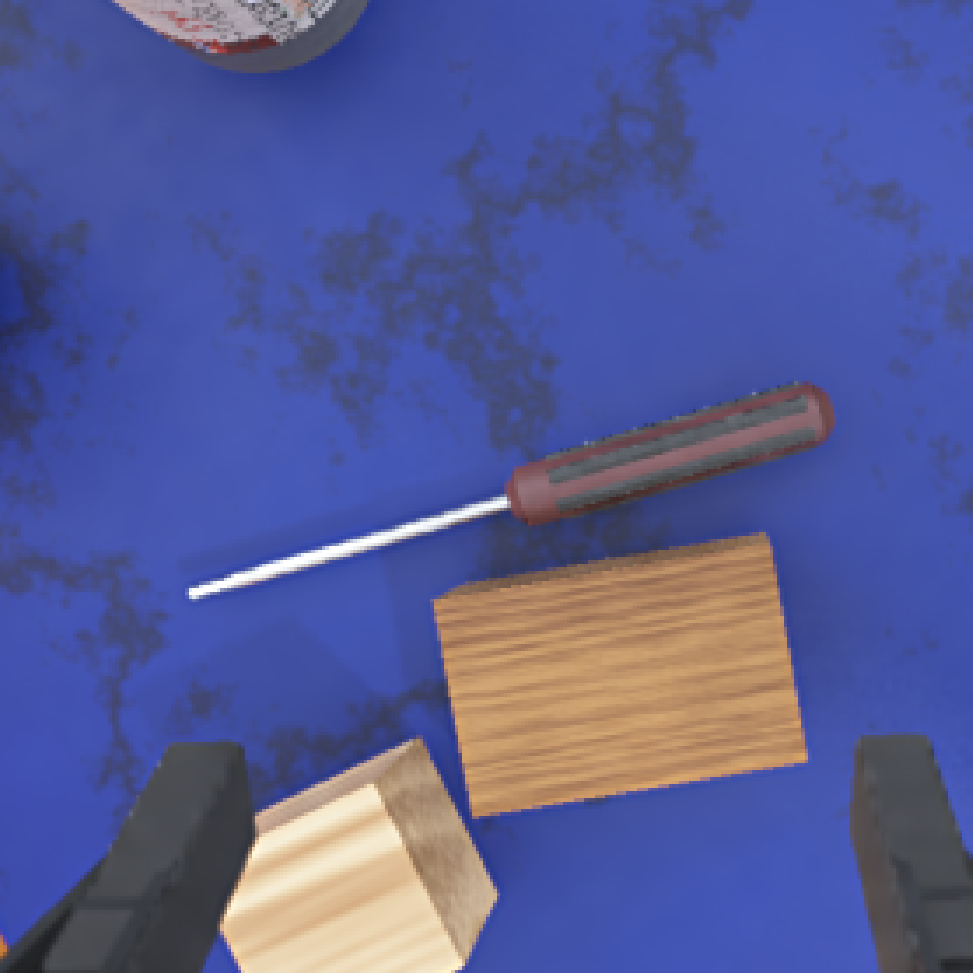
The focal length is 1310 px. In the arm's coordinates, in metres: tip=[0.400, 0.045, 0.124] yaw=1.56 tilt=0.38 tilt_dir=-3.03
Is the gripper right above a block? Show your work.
Block: pixel (621, 673)
Where the gripper would land: (617, 651)
Error right in the image: about 0.001 m
Error up in the image: about -0.004 m
Image right, in the arm's axes = (cos(yaw), sin(yaw)) = (cos(1.56), sin(1.56)) = (0.011, 1.000)
Image up, in the arm's axes = (-sin(yaw), cos(yaw)) = (-1.000, 0.011)
Move = error right * image right + error up * image up = 0.001 * (0.011, 1.000) + (-0.004) * (-1.000, 0.011) = (0.004, 0.001) m
Target = tip + move = (0.400, 0.045) + (0.004, 0.001) = (0.404, 0.046) m
Distance to move = sqrt(0.004^2 + 0.001^2) = 0.004 m
Lined up (within 0.02 m)? 0.004 < 0.02, so yes
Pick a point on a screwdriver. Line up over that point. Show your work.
Screwdriver: pixel (610, 470)
Where the gripper would land: (617, 651)
Error right in the image: about -0.001 m
Error up in the image: about 0.035 m
Image right, in the arm's axes = (cos(yaw), sin(yaw)) = (cos(1.56), sin(1.56)) = (0.011, 1.000)
Image up, in the arm's axes = (-sin(yaw), cos(yaw)) = (-1.000, 0.011)
Move = error right * image right + error up * image up = -0.001 * (0.011, 1.000) + 0.035 * (-1.000, 0.011) = (-0.035, -0.001) m
Target = tip + move = (0.400, 0.045) + (-0.035, -0.001) = (0.365, 0.044) m
Distance to move = sqrt((-0.035)^2 + (-0.001)^2) = 0.035 m
Already lined up (within 0.02 m)? 0.035 >= 0.02, so no
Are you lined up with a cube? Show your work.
Cube: pixel (355, 894)
Where the gripper would land: (617, 651)
Error right in the image: about -0.050 m
Error up in the image: about -0.045 m
Image right, in the arm's axes = (cos(yaw), sin(yaw)) = (cos(1.56), sin(1.56)) = (0.011, 1.000)
Image up, in the arm's axes = (-sin(yaw), cos(yaw)) = (-1.000, 0.011)
Move = error right * image right + error up * image up = -0.050 * (0.011, 1.000) + (-0.045) * (-1.000, 0.011) = (0.044, -0.050) m
Target = tip + move = (0.400, 0.045) + (0.044, -0.050) = (0.444, -0.005) m
Distance to move = sqrt(0.044^2 + (-0.050)^2) = 0.067 m
Lined up (within 0.02 m)? 0.067 >= 0.02, so no
